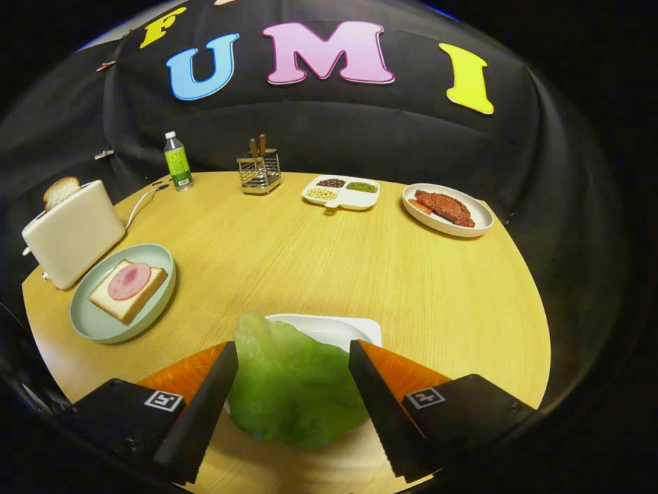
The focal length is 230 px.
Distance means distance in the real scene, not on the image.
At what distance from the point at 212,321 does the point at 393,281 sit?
0.735 ft

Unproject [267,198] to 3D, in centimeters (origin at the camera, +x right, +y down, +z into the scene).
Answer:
(-13.6, -12.6, 49.5)

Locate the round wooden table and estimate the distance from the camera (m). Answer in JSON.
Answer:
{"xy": [332, 259], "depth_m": 0.317}

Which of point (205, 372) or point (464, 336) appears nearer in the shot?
point (205, 372)

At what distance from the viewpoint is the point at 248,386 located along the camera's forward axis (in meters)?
0.121

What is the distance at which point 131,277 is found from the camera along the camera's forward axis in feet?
0.745

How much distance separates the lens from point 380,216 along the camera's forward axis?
42.9 centimetres

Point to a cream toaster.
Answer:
[73,233]

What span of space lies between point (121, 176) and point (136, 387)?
4.157ft

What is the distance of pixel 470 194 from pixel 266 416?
781mm

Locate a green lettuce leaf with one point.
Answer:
[290,384]

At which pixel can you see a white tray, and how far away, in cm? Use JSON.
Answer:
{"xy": [332, 328], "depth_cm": 21.3}

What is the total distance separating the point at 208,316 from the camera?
22.1 cm

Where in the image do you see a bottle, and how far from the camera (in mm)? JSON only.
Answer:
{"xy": [178, 161], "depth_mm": 514}

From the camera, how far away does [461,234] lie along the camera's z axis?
35.2cm

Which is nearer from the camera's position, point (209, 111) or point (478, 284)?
point (478, 284)

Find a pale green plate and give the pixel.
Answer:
[90, 325]

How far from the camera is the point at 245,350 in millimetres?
146

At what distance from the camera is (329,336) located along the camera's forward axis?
0.207 m

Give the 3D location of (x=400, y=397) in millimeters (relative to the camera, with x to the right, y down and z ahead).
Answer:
(34, 73, 74)

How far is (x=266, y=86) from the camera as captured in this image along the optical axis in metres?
0.494

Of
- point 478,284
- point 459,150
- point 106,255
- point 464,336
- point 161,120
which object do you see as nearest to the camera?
point 464,336

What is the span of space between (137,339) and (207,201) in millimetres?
421
